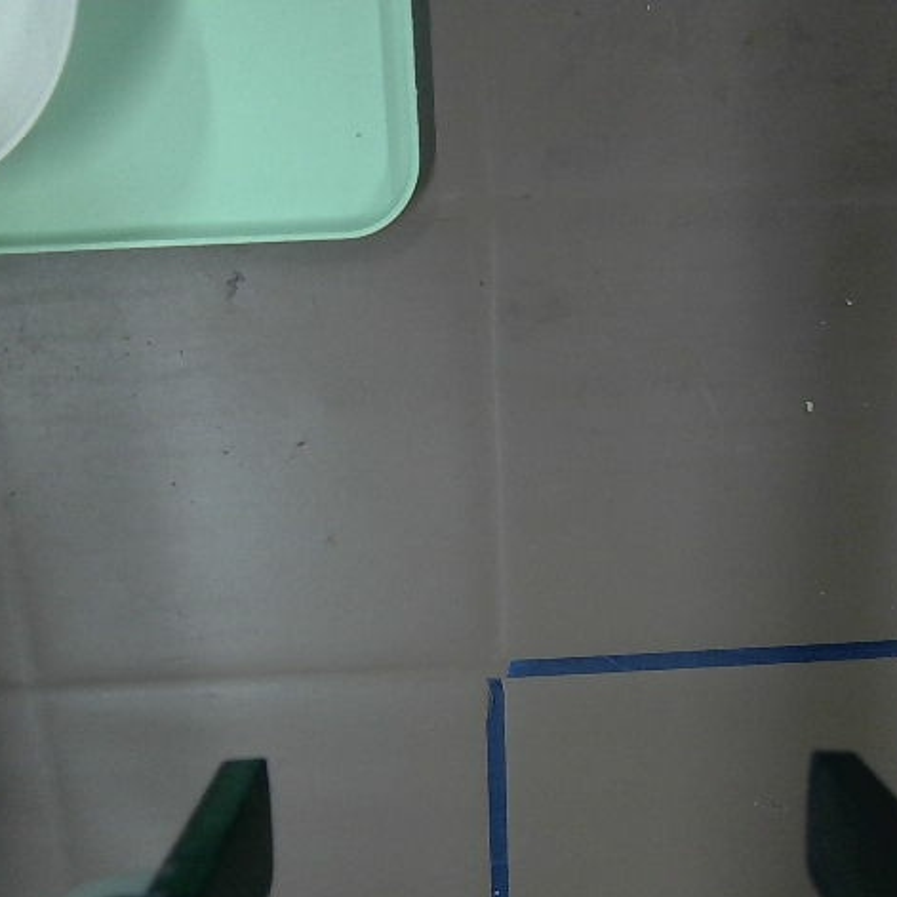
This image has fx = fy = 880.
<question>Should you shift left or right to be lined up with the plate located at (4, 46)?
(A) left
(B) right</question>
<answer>(A)</answer>
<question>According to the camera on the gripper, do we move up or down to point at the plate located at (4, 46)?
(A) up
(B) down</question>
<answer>(A)</answer>
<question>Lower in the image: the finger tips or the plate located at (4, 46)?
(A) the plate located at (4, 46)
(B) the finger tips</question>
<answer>(B)</answer>
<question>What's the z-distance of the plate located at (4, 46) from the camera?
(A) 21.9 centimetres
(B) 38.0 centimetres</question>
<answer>(B)</answer>
